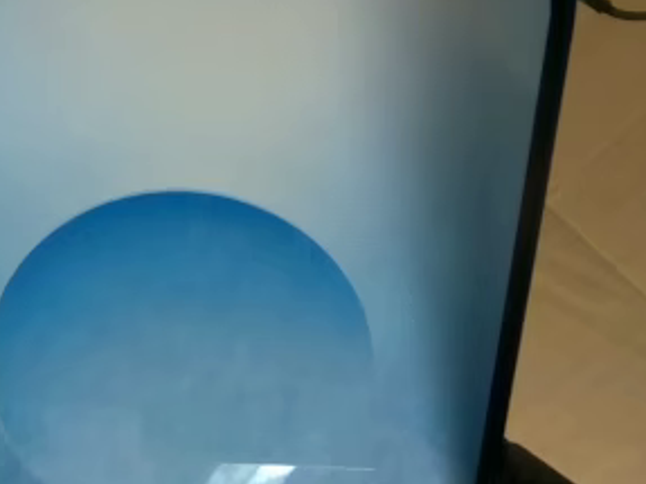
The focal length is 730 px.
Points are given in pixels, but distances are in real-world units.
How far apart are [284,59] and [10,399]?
4.8 centimetres

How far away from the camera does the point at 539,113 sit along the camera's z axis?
76mm

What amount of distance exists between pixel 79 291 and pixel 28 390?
0.014 metres

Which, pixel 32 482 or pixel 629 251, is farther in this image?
pixel 629 251

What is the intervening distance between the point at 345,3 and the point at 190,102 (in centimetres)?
1.7

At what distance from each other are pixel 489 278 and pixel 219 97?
34mm

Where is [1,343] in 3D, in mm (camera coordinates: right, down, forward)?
(-35, 11, 76)

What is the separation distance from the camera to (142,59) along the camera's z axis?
6.8 centimetres

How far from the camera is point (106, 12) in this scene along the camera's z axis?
67 millimetres

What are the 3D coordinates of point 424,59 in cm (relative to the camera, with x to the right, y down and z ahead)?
(0.9, -1.7, 7.2)

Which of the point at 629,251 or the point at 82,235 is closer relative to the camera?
the point at 82,235

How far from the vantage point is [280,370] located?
8.2 cm

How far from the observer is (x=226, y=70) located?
0.070 metres

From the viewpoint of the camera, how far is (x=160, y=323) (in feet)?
0.258

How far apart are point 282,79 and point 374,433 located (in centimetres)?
4.2

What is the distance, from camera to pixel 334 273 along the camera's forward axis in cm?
7.9

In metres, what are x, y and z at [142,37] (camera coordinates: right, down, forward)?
(-0.017, -0.020, 0.068)

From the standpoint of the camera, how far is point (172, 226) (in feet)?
0.246

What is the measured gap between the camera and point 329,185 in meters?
0.076

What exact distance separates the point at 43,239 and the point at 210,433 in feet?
0.097
